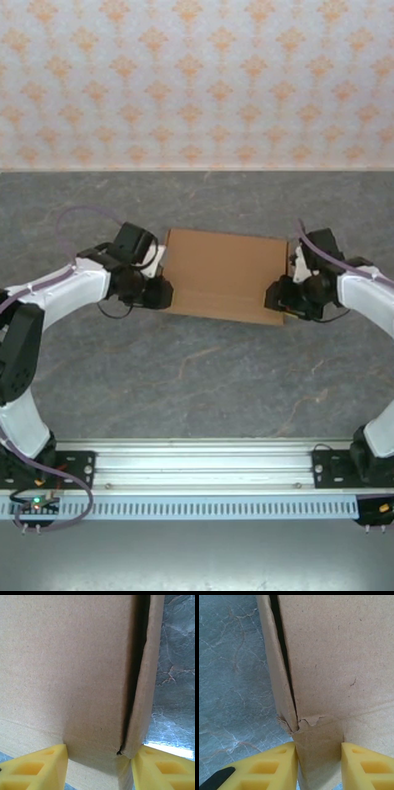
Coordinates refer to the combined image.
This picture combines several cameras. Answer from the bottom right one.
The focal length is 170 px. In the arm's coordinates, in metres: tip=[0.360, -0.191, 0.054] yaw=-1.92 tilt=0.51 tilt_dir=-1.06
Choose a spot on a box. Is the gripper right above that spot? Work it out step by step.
Box: at (370, 663)
Going straight down, the gripper lands at: (319, 750)
Error right in the image: about 0.025 m
Error up in the image: about 0.048 m
Image right, in the arm's axes = (cos(yaw), sin(yaw)) = (cos(-1.92), sin(-1.92)) = (-0.342, -0.940)
Image up, in the arm's axes = (-sin(yaw), cos(yaw)) = (0.940, -0.342)
Move = error right * image right + error up * image up = 0.025 * (-0.342, -0.940) + 0.048 * (0.940, -0.342) = (0.037, -0.040) m
Goal = tip + move = (0.360, -0.191) + (0.037, -0.040) = (0.397, -0.231) m
Length of the move = sqrt(0.037^2 + (-0.040)^2) = 0.054 m
Lined up (within 0.02 m)? 0.054 >= 0.02, so no
